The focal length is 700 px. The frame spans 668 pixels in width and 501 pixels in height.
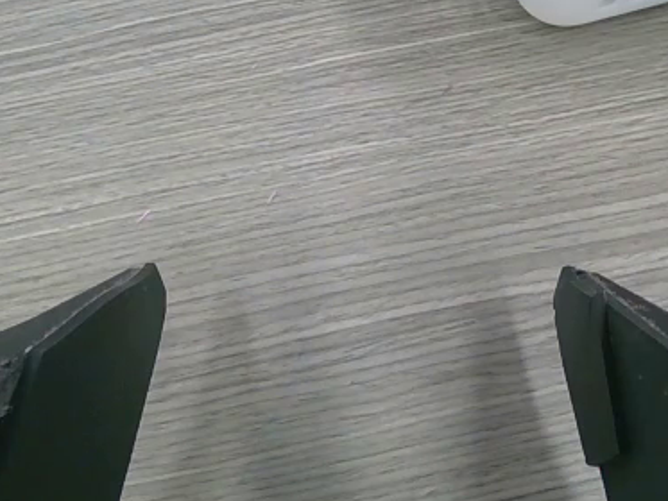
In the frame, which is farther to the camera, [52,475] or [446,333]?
[446,333]

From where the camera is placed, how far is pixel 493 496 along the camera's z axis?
0.570 feet

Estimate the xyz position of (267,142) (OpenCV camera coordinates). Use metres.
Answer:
(-0.021, -0.034, 0.220)

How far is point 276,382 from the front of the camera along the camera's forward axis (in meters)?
0.190

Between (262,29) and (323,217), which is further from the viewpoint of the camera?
(262,29)

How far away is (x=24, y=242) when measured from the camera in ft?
0.702

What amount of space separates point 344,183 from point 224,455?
0.275 ft

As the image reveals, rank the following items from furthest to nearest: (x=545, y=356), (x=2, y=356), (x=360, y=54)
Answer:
(x=360, y=54) → (x=545, y=356) → (x=2, y=356)

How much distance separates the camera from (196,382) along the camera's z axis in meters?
0.192

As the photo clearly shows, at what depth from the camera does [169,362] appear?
0.640 ft

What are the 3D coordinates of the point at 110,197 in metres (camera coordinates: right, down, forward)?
(-0.068, -0.016, 0.217)

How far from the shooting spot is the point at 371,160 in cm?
21.4

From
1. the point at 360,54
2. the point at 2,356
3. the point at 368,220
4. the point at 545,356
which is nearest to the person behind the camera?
the point at 2,356

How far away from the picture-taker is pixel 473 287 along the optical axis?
0.195 metres

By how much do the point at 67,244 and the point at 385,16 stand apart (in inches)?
4.97

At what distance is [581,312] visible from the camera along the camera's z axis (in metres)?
0.142

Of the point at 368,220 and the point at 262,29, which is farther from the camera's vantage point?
the point at 262,29

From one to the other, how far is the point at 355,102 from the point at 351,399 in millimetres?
94

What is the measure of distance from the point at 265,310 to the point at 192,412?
0.033 m

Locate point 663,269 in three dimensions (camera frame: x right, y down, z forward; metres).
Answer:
(0.092, 0.005, 0.192)

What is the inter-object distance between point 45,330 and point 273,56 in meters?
0.147

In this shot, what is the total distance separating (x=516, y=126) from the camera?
214mm

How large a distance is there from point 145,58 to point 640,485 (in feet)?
0.649
